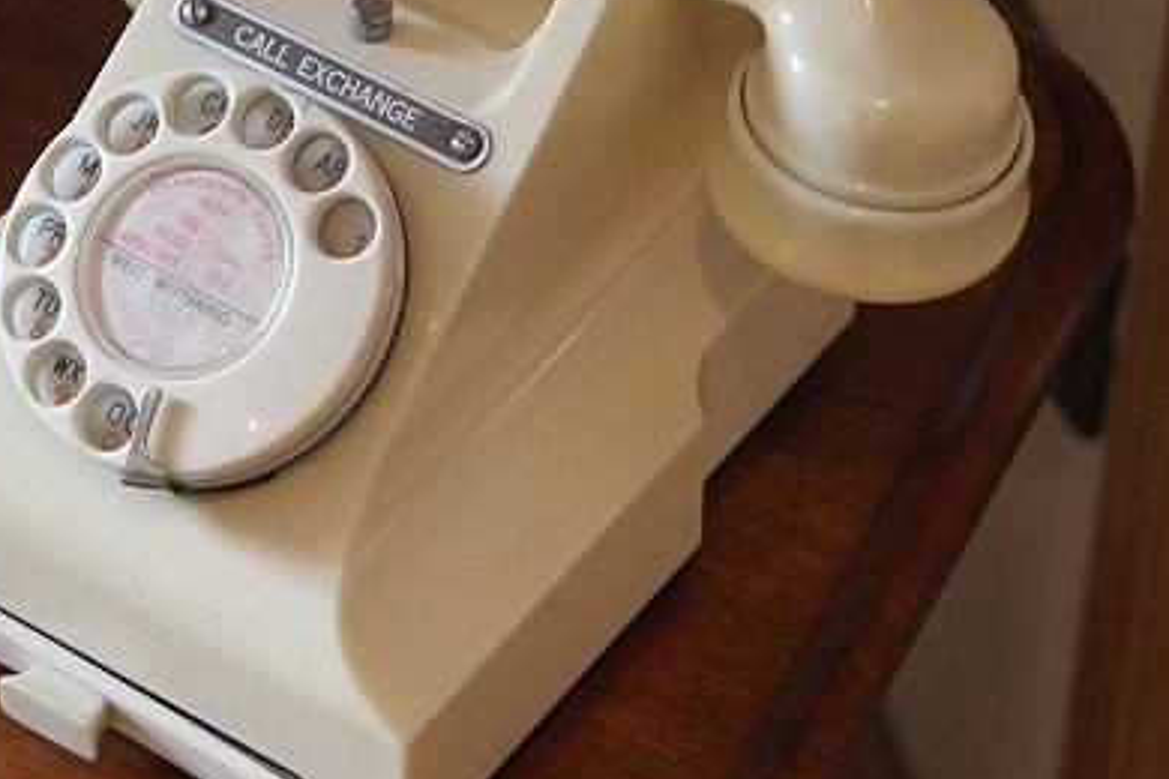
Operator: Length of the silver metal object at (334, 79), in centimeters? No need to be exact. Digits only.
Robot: 6
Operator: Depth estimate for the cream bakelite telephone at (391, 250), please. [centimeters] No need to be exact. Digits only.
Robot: 69
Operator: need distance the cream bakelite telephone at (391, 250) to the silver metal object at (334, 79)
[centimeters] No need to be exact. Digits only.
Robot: 4
